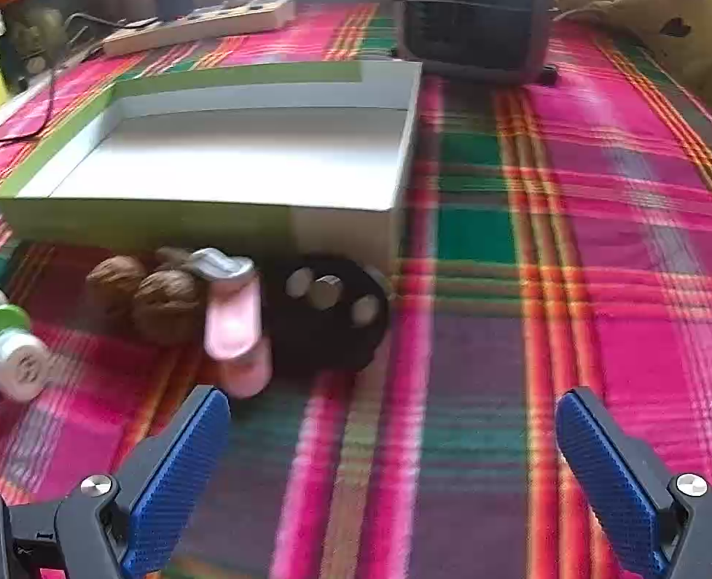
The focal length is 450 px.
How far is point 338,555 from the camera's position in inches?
4.60

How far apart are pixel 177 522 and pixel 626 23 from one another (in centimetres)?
61.1

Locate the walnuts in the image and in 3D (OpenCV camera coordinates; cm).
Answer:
[143, 292], at (-8.1, 0.2, 15.7)

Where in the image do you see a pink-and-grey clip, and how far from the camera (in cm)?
(235, 321), 14.8 cm

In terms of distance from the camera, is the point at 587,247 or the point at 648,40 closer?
the point at 587,247

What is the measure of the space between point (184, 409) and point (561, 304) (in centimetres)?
14.5

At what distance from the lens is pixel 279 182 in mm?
232

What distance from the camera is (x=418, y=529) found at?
0.120 meters

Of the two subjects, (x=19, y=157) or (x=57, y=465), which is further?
(x=19, y=157)

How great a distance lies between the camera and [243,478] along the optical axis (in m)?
0.135

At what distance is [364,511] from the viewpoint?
0.125 meters

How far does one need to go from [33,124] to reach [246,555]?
0.456 meters

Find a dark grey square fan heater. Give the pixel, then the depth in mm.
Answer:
[475, 0], 253 mm

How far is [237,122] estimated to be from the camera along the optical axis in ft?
0.928

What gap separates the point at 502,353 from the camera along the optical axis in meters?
0.158

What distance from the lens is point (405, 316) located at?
0.172 metres

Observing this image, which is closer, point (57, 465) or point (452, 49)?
point (57, 465)

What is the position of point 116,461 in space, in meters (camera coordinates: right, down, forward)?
(-0.088, 0.063, 0.138)

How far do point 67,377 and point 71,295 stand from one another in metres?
0.050

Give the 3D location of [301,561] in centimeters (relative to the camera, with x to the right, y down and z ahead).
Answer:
(-1.8, 8.1, 11.6)
